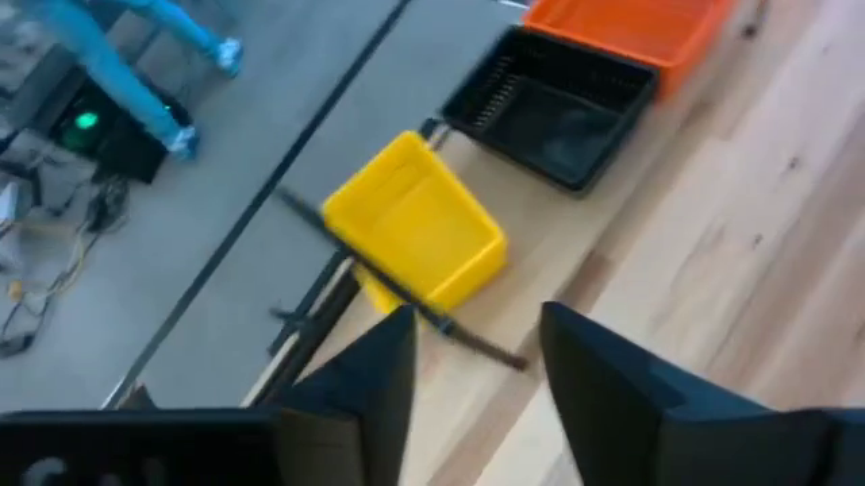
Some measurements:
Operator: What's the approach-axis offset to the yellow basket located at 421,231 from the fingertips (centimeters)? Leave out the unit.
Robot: 32.1
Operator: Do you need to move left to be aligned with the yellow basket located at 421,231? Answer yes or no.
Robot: yes
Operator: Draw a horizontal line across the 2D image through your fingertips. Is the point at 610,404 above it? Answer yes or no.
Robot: no
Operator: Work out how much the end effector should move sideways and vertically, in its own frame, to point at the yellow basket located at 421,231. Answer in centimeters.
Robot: left: 2.7 and down: 7.9
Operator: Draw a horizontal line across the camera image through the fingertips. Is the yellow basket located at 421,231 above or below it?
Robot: above
